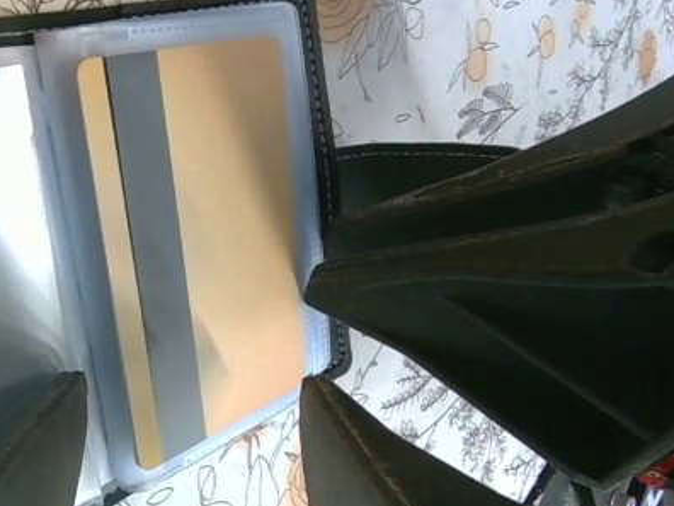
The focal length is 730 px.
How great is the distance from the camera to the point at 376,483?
9.0 cm

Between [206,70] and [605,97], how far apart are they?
22.7cm

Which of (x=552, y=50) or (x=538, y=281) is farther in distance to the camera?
(x=552, y=50)

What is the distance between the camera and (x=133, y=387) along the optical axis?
5.77 inches

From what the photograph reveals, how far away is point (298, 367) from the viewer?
7.36 inches

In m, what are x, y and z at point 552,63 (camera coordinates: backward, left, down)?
(-0.294, -0.078, -0.070)

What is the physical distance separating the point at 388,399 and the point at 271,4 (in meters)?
0.128

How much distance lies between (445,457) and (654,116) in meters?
0.151

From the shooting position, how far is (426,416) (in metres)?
0.256

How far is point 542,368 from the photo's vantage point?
163mm

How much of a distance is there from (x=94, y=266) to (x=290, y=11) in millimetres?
76

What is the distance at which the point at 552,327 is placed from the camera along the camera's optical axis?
163 mm

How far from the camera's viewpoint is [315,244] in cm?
18.8

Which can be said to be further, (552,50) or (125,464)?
(552,50)

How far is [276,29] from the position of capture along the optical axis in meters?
0.169

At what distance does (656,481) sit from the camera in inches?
6.78

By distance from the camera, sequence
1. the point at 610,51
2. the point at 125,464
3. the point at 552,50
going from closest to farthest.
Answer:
the point at 125,464, the point at 552,50, the point at 610,51

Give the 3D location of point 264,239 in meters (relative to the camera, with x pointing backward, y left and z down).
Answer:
(-0.172, 0.017, -0.003)

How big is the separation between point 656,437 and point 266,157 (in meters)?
0.099

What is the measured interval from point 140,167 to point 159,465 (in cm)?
6.6

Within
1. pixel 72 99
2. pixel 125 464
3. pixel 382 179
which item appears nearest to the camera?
pixel 72 99

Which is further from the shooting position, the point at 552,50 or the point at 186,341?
the point at 552,50

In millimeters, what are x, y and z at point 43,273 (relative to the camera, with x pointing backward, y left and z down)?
(-137, 58, 4)
